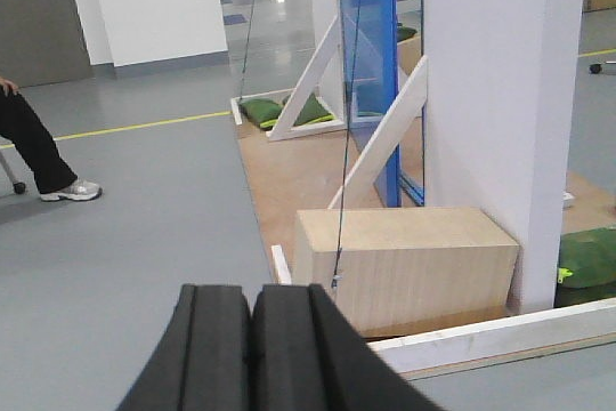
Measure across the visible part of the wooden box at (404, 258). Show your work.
True size ≈ 30.6 cm
Edge pixels: (403, 208), (406, 334)
Size in the image = √((406 − 403)² + (334 − 208)²) = 126 px
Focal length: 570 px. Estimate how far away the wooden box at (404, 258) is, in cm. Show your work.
Distance = focal length × true size / size in the image = 570 × 30.6 / 126 = 138.4 cm
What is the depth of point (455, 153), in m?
1.588
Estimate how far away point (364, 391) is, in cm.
8.6
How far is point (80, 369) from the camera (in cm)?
150.3
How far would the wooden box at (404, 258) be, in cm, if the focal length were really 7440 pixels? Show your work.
Distance = focal length × true size / size in the image = 7440 × 30.6 / 126 = 1806.9 cm
